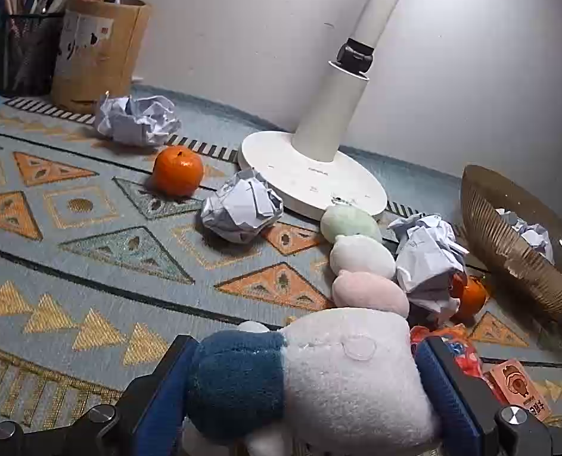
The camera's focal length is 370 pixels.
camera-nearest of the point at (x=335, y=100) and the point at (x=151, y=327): the point at (x=151, y=327)
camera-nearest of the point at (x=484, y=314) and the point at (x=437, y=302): the point at (x=437, y=302)
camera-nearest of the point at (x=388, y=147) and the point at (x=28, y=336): the point at (x=28, y=336)
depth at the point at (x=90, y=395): 5 in
